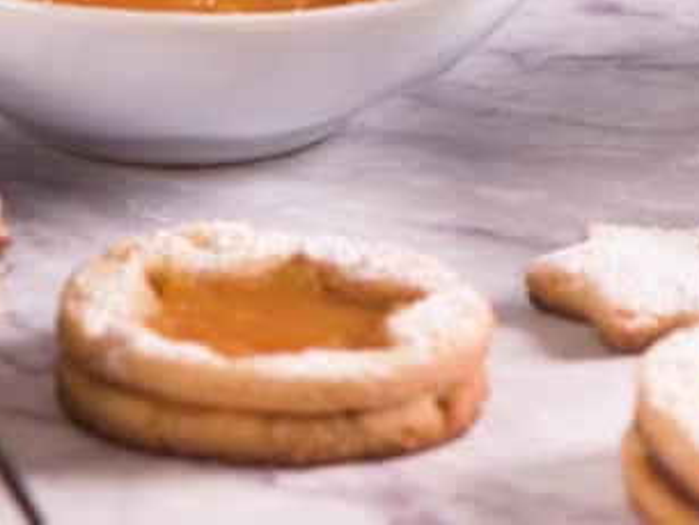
Q: What is the true 3D distance from the linzer cookie at (273,347) to the cookie with powdered sugar at (672,283)?
A: Around 6.8 cm, point to point.
Q: How long is the ring-shaped cookie at (273,379) at its longest point?
A: 6.0 cm or so.
